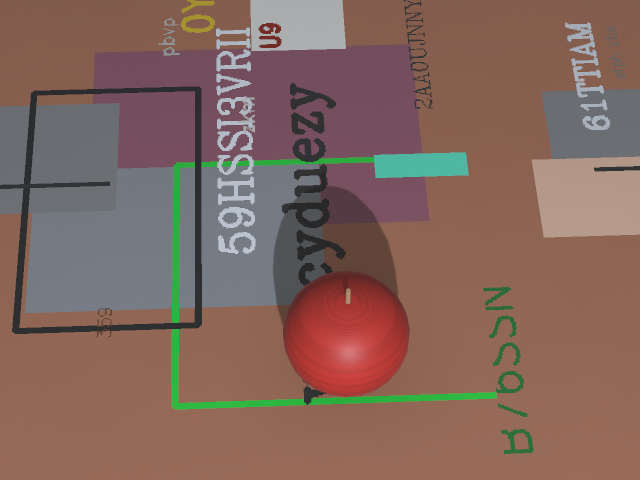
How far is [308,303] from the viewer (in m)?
0.762

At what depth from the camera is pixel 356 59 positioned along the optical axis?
92.5 cm

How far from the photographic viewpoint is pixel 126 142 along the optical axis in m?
0.887

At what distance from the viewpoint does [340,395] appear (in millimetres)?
772

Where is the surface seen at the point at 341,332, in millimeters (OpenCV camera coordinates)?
(10, 45, 751)

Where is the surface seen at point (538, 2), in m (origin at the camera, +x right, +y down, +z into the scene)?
(0.134, -0.145, 0.954)

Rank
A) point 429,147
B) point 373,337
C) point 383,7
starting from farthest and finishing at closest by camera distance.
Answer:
point 383,7 → point 429,147 → point 373,337

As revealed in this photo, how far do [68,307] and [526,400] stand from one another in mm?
244

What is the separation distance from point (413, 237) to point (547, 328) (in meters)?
0.090

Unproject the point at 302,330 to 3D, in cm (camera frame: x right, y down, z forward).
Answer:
(-0.9, 4.4, 75.9)

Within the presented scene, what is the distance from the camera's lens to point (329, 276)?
0.773m

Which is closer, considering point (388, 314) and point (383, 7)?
point (388, 314)

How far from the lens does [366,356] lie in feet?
2.469

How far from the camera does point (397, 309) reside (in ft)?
2.517

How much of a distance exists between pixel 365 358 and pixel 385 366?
0.014 metres

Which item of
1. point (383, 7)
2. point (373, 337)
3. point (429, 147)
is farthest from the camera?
point (383, 7)

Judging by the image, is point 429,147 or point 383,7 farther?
point 383,7

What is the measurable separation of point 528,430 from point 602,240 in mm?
127

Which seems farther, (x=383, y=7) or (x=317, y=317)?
(x=383, y=7)

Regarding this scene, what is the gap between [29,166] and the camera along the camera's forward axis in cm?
87.7

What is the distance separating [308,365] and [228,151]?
0.173 metres

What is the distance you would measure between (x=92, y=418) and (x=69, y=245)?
4.26 inches

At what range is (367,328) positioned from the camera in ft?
2.469
